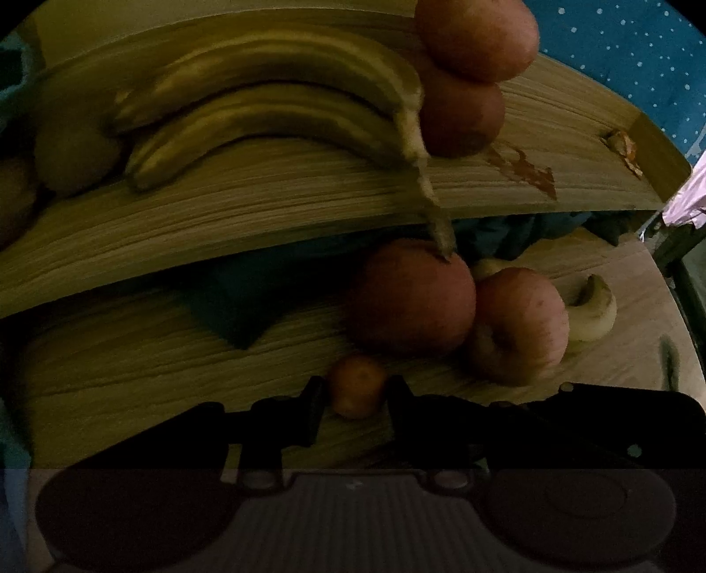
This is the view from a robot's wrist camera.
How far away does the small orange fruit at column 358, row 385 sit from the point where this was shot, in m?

0.145 m

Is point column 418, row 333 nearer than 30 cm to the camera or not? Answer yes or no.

yes

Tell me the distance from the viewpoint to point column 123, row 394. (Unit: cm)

14.4 cm

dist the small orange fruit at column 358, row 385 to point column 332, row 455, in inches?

1.7 in

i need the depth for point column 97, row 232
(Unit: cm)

11.4 cm

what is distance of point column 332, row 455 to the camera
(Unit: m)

0.155 m

